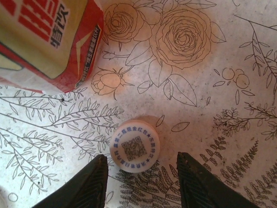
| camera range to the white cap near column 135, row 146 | 96 mm |
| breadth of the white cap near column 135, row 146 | 30 mm |
